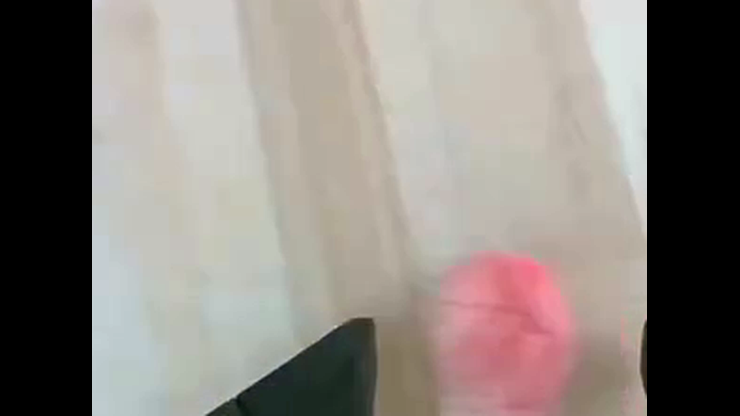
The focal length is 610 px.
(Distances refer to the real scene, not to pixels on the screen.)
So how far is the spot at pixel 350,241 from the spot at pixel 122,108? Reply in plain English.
Close to 5.7 cm.
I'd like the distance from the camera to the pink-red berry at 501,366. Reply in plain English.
Roughly 9.8 cm.
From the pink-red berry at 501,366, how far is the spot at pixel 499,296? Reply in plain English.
approx 1.2 cm
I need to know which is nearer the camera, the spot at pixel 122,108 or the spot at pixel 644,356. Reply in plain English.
The spot at pixel 644,356 is closest.
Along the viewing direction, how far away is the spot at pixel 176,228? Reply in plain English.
Its depth is about 13.3 cm.
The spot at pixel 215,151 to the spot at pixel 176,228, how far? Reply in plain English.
Roughly 1.8 cm in a straight line.
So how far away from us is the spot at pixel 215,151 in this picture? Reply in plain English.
13.3 cm, roughly.
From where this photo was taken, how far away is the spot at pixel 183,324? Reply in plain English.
It's about 13.0 cm away.
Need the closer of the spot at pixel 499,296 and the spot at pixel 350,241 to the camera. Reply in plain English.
The spot at pixel 499,296.
